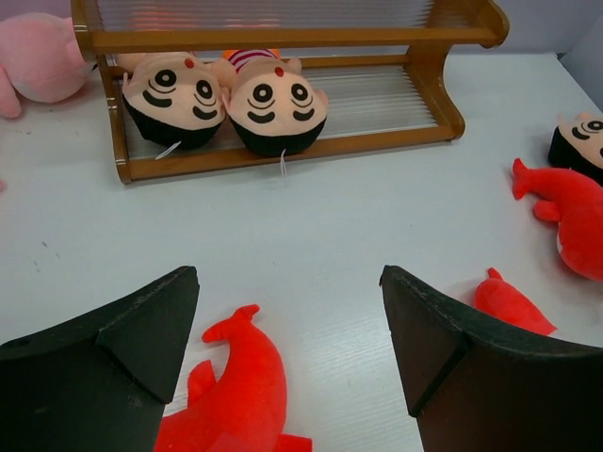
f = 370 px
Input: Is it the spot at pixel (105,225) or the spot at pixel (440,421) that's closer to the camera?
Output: the spot at pixel (440,421)
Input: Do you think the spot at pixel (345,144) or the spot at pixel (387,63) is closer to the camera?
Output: the spot at pixel (345,144)
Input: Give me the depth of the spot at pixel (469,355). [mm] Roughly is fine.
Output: about 73 mm
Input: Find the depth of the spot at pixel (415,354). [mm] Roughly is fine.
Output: about 105 mm
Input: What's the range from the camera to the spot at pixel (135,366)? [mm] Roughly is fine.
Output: about 93 mm
